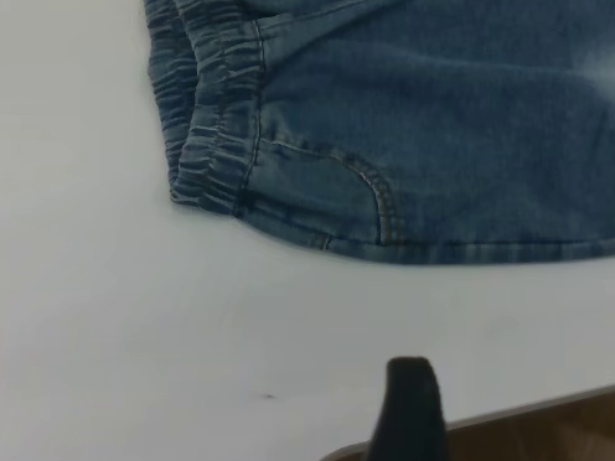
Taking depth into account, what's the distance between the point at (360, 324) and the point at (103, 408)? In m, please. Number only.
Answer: 0.131
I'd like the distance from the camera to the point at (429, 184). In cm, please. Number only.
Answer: 40.8
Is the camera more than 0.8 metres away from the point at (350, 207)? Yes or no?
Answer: No
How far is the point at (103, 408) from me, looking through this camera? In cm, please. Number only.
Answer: 37.0
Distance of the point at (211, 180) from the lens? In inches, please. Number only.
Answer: 16.3
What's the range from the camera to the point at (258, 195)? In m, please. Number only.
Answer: 0.411
